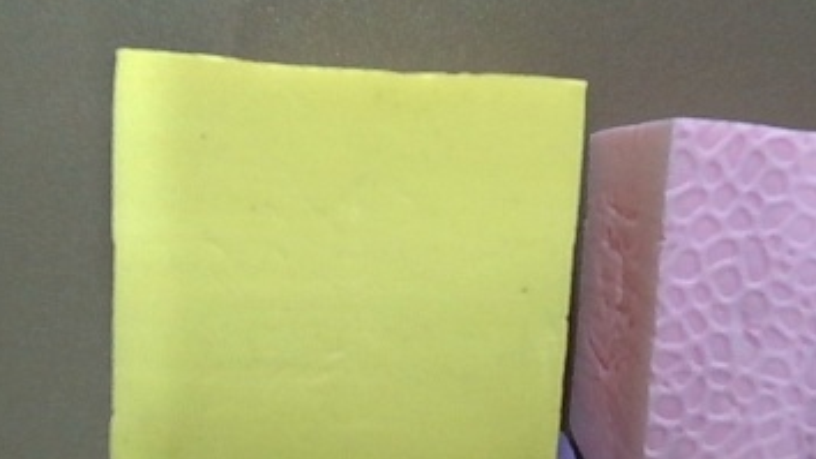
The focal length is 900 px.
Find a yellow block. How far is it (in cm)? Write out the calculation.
Pixel: (344, 241)
Endpoints: (117, 280), (568, 307)
Size in the image = √((568 - 117)² + (307 - 280)²) = 452 px
Physical size ≈ 5.8 cm
Distance = focal length · physical size / size in the image = 900 · 5.8 / 452 = 11.5 cm
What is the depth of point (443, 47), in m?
0.170
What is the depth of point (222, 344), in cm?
11.4
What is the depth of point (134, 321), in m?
0.113
